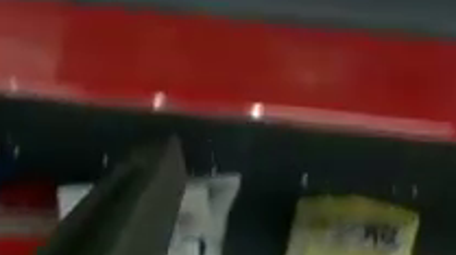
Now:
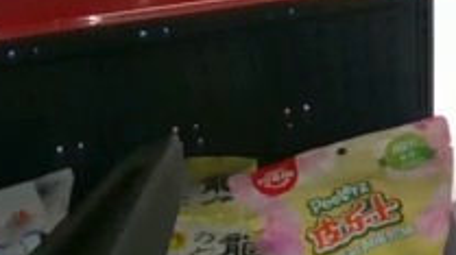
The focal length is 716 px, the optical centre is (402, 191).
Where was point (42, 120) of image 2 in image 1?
[230, 127]
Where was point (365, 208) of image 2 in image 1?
out of view
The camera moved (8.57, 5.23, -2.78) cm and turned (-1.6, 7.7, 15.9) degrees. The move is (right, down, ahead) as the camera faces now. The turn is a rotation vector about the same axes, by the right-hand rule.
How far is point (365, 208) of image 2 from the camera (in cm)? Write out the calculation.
Same point in image 1: out of view, so can't triangulate
Estimated depth: about 57.9 cm
